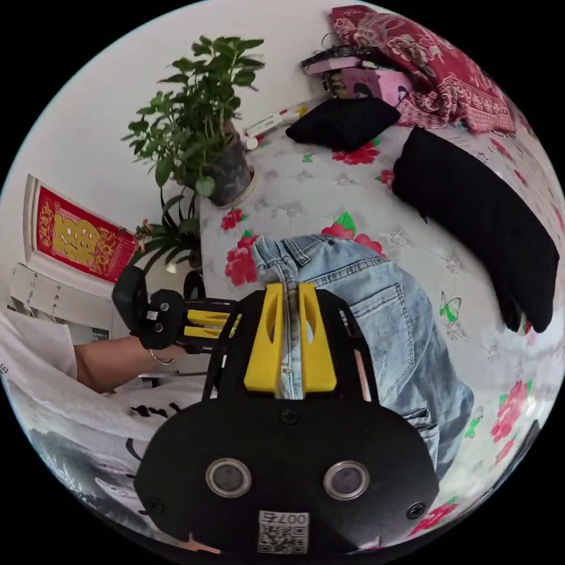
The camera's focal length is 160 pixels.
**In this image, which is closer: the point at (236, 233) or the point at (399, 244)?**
point at (399, 244)

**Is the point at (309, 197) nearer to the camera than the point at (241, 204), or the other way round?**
point at (309, 197)

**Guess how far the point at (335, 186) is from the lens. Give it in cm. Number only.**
41.4

